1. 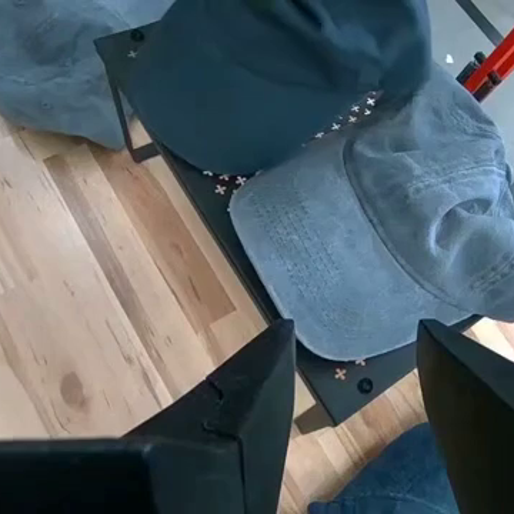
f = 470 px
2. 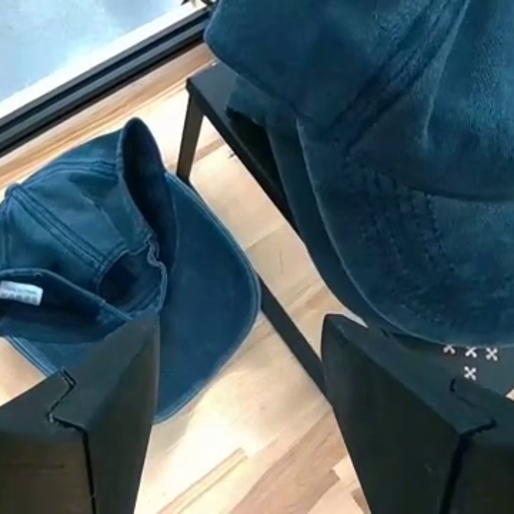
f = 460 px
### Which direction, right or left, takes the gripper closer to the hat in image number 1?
right

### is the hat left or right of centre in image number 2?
left

